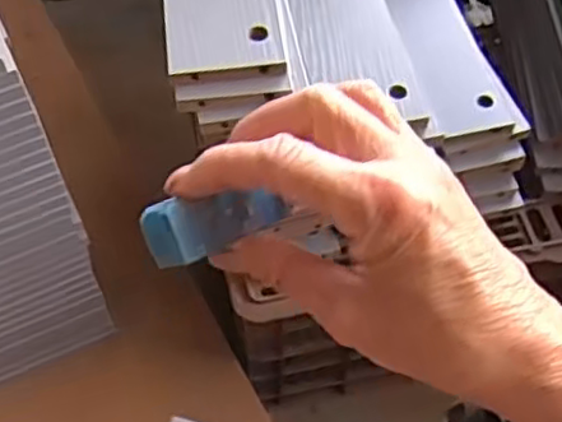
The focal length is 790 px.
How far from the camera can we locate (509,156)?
70.9 cm

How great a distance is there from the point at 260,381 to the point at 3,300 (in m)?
0.33

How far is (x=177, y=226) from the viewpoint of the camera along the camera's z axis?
0.30 meters

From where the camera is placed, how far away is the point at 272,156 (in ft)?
0.96

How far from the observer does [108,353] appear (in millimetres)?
762

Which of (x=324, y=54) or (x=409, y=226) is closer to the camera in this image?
(x=409, y=226)

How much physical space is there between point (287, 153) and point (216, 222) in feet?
0.15

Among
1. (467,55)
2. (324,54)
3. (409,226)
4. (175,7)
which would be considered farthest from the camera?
(467,55)

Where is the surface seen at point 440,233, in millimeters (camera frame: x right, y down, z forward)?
(57, 9, 287)

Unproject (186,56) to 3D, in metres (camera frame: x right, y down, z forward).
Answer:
(-0.065, -0.104, 0.551)

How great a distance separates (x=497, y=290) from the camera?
0.29 m

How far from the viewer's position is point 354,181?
286 mm

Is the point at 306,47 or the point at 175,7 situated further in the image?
the point at 306,47

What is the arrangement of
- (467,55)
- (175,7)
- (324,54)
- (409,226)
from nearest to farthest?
(409,226), (175,7), (324,54), (467,55)

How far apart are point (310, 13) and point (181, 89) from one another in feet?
0.58

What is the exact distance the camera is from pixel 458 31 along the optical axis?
75.6 cm

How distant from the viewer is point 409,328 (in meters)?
0.29

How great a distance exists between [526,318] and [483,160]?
1.409 feet

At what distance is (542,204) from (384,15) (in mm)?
232

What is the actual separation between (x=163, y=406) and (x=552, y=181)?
42.7 cm

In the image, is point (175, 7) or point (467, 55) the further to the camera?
point (467, 55)

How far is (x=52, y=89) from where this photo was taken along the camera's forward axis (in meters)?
1.01

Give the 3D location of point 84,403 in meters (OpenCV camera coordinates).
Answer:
(-0.195, 0.191, 0.757)
